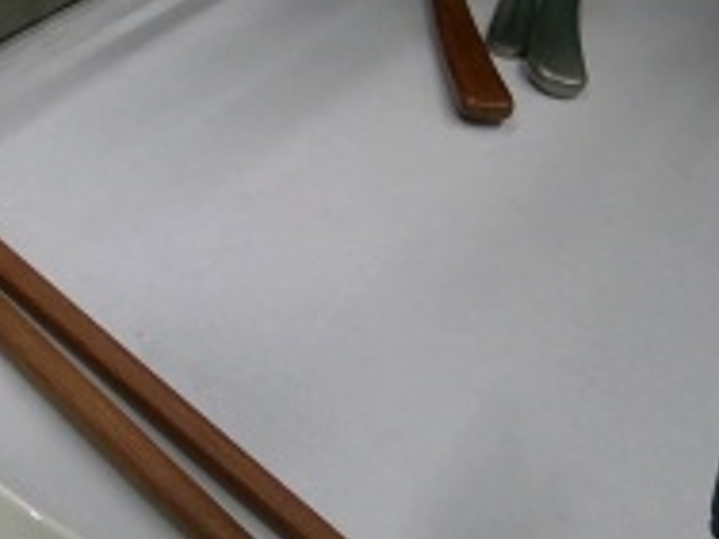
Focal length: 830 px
The surface at (x=231, y=189) appears at a camera distance of 20.4 centimetres.
Of the surface at (x=537, y=399) and the surface at (x=564, y=196), the one sitting further away is the surface at (x=564, y=196).
In camera coordinates, the surface at (x=468, y=296) has a depth of 19.3 centimetres.
The z-distance from the camera to the surface at (x=212, y=238) is 19.0 centimetres.
In camera coordinates, the surface at (x=28, y=105) has a depth of 21.3 centimetres.
The surface at (x=564, y=196) lies at a distance from the surface at (x=231, y=189) of about 8.7 centimetres.
The estimated depth of the surface at (x=265, y=82) from the camera is 24.0 centimetres.
The Euclidean distance from the surface at (x=212, y=238) to the surface at (x=28, y=105) measures 6.9 centimetres.
